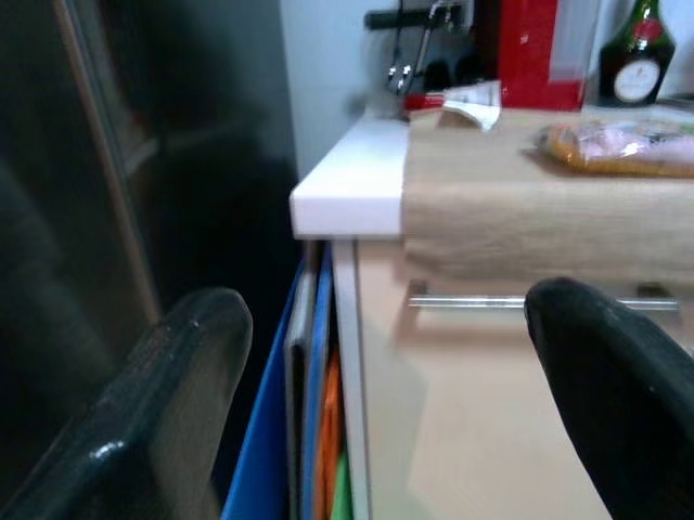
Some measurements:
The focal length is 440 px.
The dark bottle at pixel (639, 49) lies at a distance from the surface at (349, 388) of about 663 mm.
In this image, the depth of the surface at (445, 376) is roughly 431 mm.
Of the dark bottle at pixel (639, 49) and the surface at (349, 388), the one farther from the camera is the dark bottle at pixel (639, 49).
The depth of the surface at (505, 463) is 478 mm.
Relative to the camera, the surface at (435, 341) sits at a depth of 413 mm.
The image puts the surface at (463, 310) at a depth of 392 mm.
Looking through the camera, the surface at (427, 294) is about 385 mm away.
